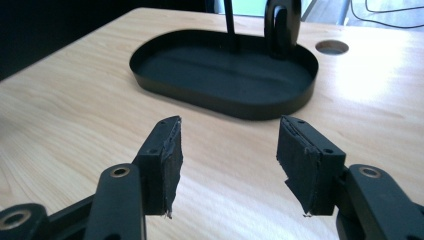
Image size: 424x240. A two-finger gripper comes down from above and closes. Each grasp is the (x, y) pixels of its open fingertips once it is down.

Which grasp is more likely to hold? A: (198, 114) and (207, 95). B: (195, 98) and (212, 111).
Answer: A

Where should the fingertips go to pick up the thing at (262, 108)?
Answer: [[205, 122], [212, 92]]

